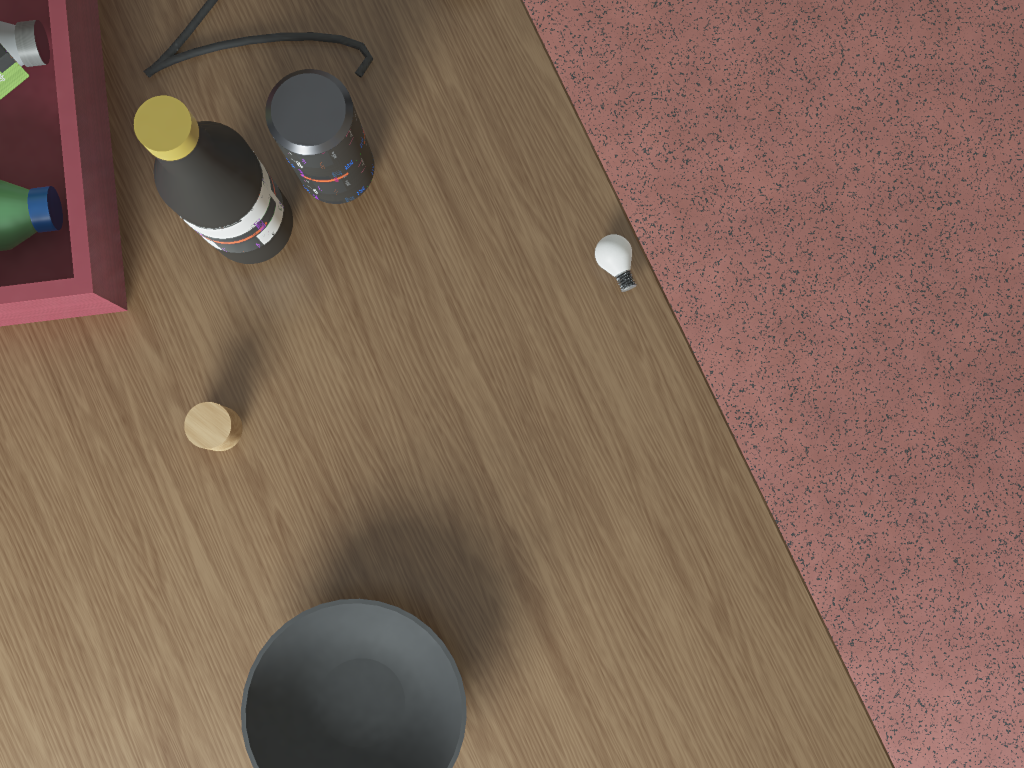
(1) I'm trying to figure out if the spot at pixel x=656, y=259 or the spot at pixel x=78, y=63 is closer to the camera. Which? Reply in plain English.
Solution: It's the spot at pixel x=78, y=63.
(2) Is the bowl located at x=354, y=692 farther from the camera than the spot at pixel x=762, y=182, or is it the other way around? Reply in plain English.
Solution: The spot at pixel x=762, y=182, by depth.
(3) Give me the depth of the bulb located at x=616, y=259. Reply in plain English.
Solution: Roughly 87.5cm.
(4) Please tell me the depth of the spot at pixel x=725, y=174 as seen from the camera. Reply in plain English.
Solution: Looks like 156.8cm.
